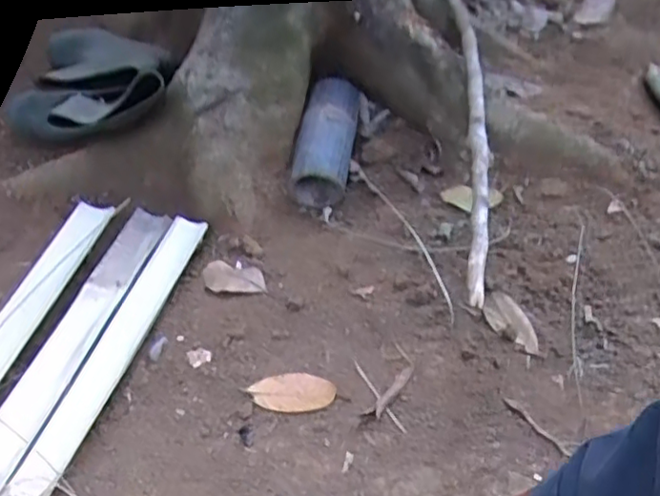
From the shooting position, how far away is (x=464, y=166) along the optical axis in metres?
1.076

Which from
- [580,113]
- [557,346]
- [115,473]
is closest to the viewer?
[115,473]

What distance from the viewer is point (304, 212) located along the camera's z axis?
43.15 inches

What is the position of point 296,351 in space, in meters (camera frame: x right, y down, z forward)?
(-0.046, 0.140, 0.878)

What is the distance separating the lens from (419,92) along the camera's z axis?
3.844ft

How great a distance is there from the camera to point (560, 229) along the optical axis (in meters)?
1.017

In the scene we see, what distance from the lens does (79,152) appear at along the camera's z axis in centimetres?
107.8

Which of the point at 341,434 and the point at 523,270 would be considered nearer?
the point at 341,434

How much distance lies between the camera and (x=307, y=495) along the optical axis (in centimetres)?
73.3

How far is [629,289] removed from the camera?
0.927 metres

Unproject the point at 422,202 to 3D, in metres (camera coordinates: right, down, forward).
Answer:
(0.156, -0.076, 1.089)

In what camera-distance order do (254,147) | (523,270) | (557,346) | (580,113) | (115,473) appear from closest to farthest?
(115,473)
(557,346)
(523,270)
(254,147)
(580,113)

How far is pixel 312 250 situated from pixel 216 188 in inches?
7.00

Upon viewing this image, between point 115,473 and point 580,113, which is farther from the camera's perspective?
point 580,113

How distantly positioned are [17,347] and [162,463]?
0.245m

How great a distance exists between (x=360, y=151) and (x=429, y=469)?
60.9cm

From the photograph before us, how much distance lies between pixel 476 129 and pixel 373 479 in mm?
503

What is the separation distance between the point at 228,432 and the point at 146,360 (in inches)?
6.30

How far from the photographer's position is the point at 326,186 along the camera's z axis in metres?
1.080

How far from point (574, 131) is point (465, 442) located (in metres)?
0.669

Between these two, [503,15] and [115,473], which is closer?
[115,473]

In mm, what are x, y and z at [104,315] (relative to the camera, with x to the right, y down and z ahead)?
(-313, 93, 899)

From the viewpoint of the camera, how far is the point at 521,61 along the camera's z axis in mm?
1341
